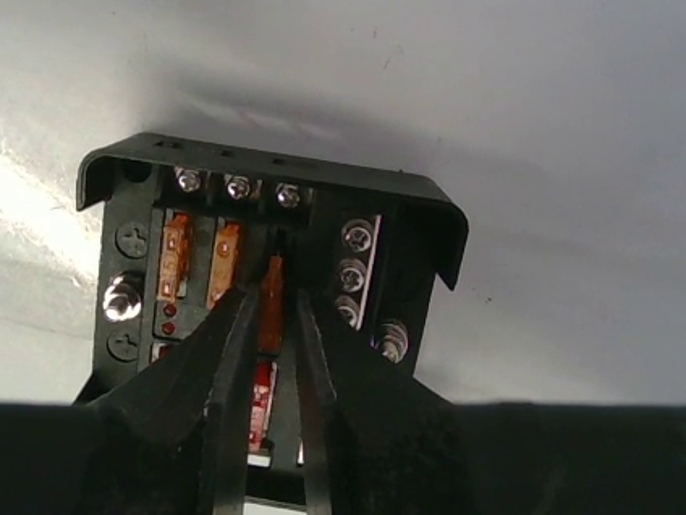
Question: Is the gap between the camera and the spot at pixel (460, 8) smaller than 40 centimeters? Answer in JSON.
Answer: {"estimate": true}

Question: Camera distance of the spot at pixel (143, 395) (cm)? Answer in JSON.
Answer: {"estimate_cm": 8.1}

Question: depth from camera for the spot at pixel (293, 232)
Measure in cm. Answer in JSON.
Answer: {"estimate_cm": 14.5}

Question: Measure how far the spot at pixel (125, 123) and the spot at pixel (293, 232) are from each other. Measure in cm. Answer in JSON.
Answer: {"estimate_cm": 5.9}

